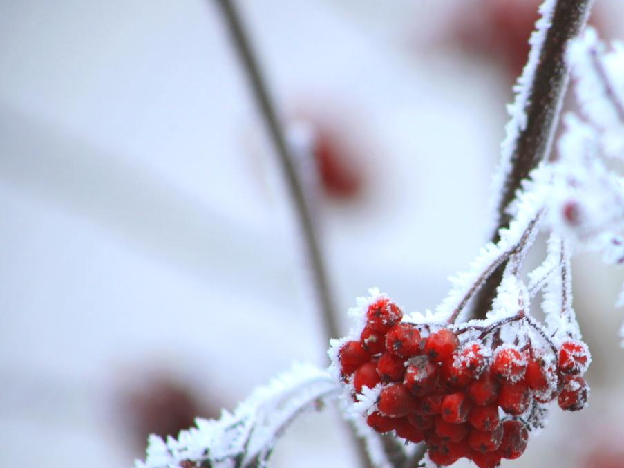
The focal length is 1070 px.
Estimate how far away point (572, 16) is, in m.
0.327
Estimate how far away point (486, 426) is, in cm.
30.5
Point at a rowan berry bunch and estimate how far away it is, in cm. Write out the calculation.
Pixel: (460, 382)
Edges: (340, 368), (585, 399)
Apparent size = sqrt((585 - 340)^2 + (399 - 368)^2) = 247 px
True size: about 7.1 cm
Distance from the camera = focal length * true size / apparent size = 1070 * 7.1 / 247 = 30.8 cm
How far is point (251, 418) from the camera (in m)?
0.356
